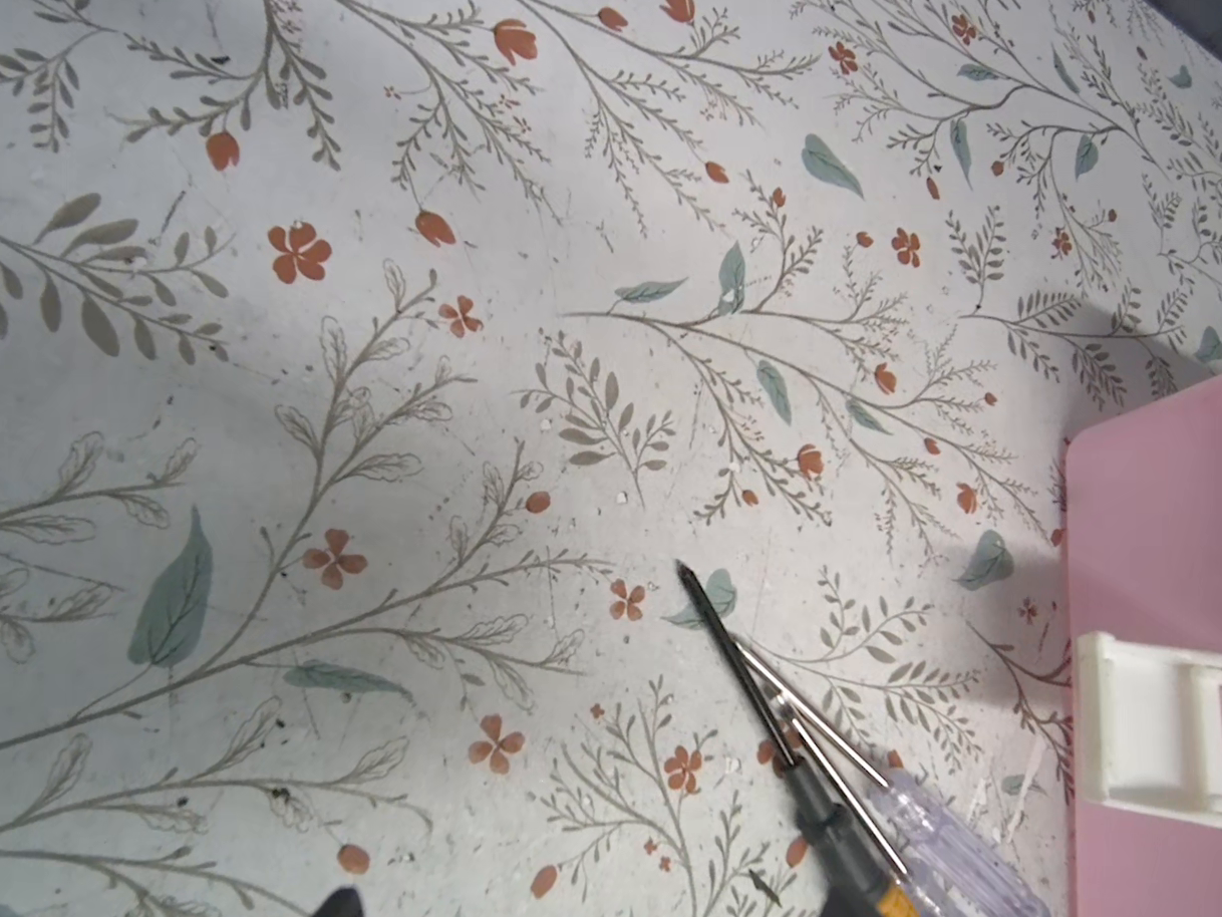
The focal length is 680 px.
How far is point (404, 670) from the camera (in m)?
0.18
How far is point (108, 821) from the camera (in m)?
0.15
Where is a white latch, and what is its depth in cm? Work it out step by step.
Position in the image: (1148, 723)
Edges: (1158, 816), (1188, 650)
Size in pixels = sqrt((1188 - 1158)**2 + (816 - 650)**2) = 169 px
Physical size ~ 4.9 cm
Depth = focal length * physical size / size in pixels = 680 * 4.9 / 169 = 19.7 cm
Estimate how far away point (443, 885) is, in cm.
17.1
